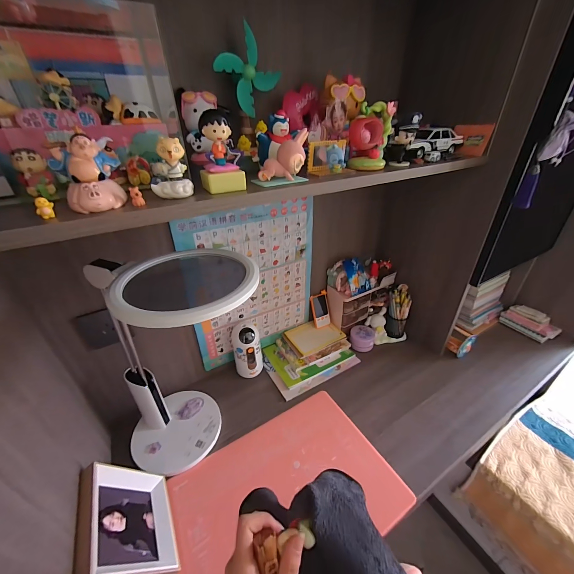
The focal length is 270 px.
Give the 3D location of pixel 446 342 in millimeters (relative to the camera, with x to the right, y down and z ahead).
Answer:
(512, 179, 855)

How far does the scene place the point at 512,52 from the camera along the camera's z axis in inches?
20.18

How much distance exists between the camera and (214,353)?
80.8cm

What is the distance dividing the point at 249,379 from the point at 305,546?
1.924ft

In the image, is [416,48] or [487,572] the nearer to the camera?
[416,48]

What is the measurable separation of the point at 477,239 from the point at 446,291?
176mm

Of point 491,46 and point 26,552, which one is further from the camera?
point 491,46

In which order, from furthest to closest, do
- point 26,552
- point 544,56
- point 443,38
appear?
1. point 443,38
2. point 544,56
3. point 26,552

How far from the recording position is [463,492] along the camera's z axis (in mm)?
924

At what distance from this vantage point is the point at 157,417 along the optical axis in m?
0.666

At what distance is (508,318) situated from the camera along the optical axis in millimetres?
968

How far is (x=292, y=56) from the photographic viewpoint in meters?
0.543

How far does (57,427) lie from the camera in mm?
444

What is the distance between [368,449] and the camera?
0.639 metres

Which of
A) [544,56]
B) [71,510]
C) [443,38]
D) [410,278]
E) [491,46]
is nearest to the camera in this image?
[71,510]

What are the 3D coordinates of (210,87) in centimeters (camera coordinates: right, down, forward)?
(-14.5, -37.6, 50.3)

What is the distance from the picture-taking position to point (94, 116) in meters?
0.389

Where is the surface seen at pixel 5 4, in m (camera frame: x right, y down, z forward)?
(-0.354, -0.355, 0.336)

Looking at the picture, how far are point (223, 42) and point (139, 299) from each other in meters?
0.512

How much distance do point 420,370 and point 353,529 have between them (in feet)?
2.216

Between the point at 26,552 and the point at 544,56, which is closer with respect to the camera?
the point at 26,552

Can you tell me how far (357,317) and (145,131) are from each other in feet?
2.581

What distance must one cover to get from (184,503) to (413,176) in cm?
80.4
